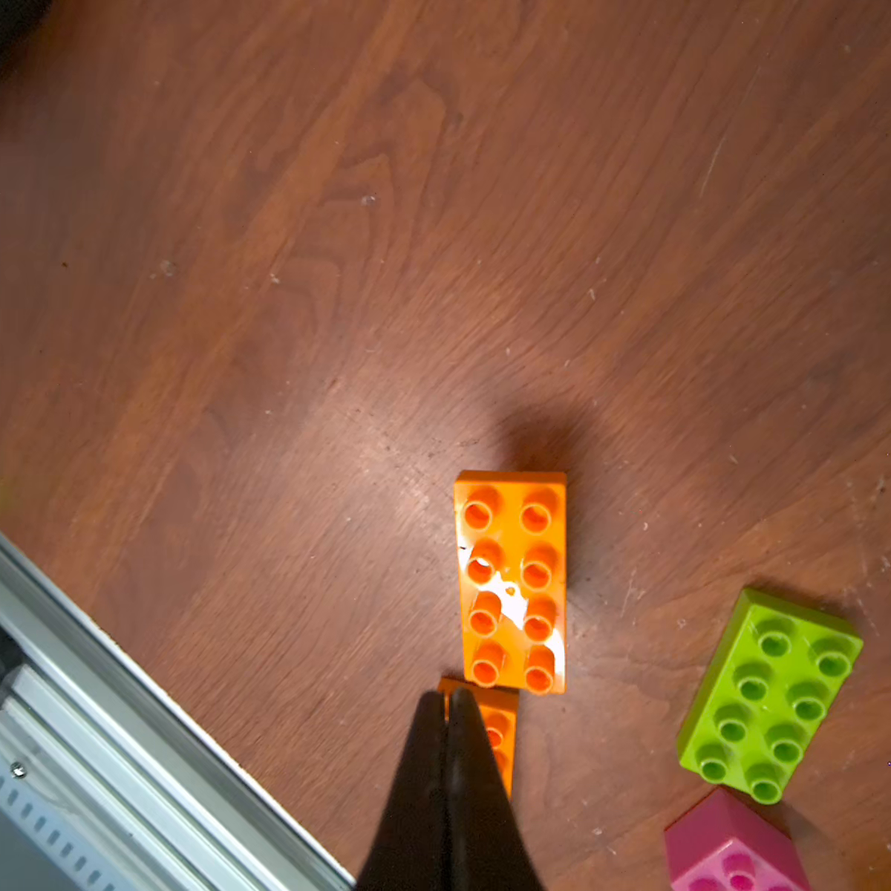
Give me the depth of the lime-green brick. I need it in inches. Reply in plain English.

Measured from the camera, the lime-green brick is 5.9 inches away.

How long is the orange block at (508,506) in inches? Reply in plain English.

The span of the orange block at (508,506) along its longest direction is 2.5 inches.

From this photo, how wide is the orange block at (508,506) in inches? Reply in plain English.

In reality, the orange block at (508,506) is 1.2 inches wide.

I want to know how far the orange block at (508,506) is from the camera. I need it in inches. Reply in plain English.

The camera is separated from the orange block at (508,506) by 5.6 inches.

I'd like the real length of the lime-green brick, please. I need it in inches. Reply in plain English.

At full length, the lime-green brick measures close to 2.5 inches.

